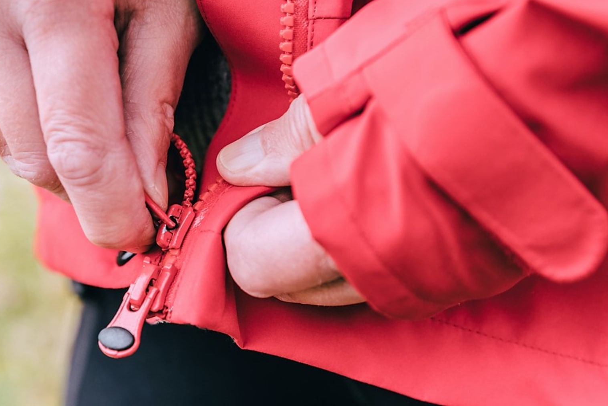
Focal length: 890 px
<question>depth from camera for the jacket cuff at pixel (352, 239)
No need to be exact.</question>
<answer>32 cm</answer>
